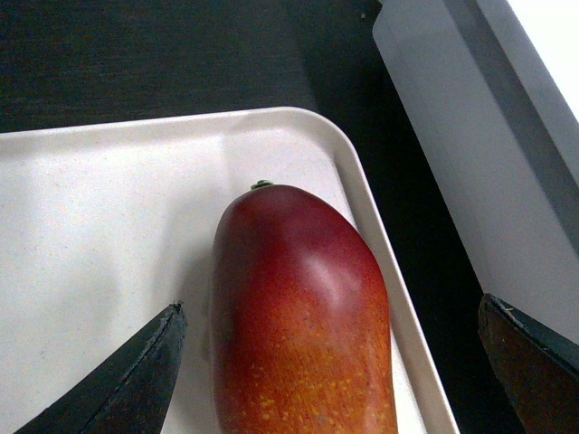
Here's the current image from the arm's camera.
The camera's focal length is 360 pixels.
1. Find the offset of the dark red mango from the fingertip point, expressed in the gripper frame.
Left 0.7 cm, then down 0.4 cm, then forward 0.0 cm
